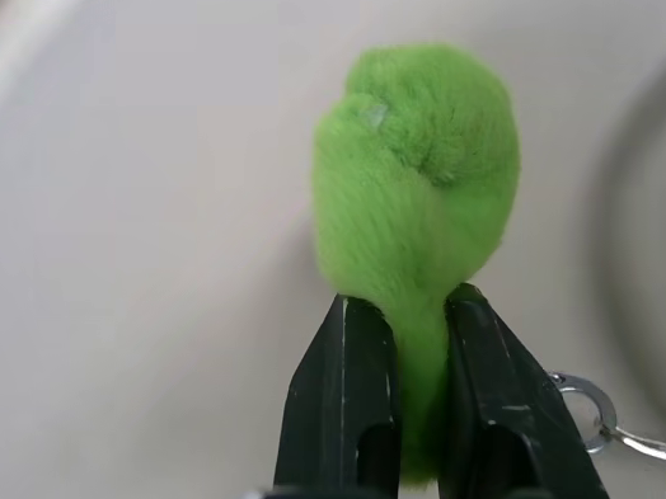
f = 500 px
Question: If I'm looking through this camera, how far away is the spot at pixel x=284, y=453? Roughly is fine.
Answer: 0.06 m

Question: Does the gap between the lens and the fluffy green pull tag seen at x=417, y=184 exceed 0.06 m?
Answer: yes

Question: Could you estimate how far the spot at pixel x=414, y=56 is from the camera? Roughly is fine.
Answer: 0.08 m

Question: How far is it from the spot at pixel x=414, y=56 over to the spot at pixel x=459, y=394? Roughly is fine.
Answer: 0.05 m

